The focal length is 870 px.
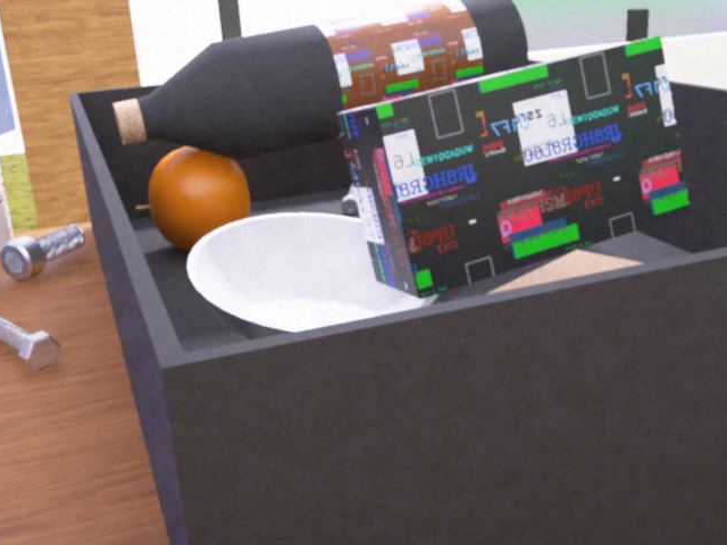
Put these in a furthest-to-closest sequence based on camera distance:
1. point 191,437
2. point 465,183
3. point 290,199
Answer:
1. point 290,199
2. point 465,183
3. point 191,437

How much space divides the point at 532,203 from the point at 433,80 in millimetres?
260

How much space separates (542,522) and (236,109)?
41.4 cm

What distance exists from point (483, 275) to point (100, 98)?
0.465 meters

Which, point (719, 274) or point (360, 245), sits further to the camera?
point (360, 245)

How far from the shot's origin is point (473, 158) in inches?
16.13

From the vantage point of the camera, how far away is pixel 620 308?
0.258 meters

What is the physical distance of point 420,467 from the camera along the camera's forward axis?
25.0 centimetres

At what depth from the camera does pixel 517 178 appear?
41.8cm

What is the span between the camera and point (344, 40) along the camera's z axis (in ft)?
2.083

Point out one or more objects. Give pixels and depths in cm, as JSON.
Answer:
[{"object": "box", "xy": [515, 167], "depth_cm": 41.7}, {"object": "bolt", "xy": [34, 253], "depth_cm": 65.1}, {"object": "bottle", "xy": [322, 75], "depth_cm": 62.5}]

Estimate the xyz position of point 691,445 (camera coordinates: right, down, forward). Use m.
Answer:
(0.108, 0.057, 0.285)

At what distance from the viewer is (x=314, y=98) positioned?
2.056ft

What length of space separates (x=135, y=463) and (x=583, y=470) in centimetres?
21.8

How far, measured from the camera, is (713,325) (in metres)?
0.273

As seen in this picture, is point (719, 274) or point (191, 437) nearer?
point (191, 437)

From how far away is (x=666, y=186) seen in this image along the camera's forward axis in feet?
1.457

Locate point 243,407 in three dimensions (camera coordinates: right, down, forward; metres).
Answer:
(-0.031, 0.035, 0.225)
